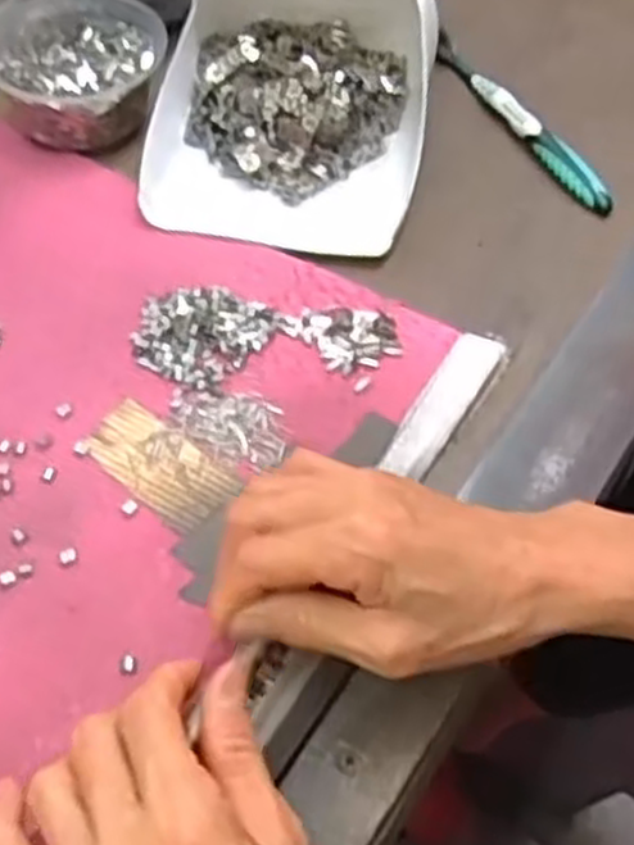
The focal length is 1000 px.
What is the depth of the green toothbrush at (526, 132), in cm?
59.5
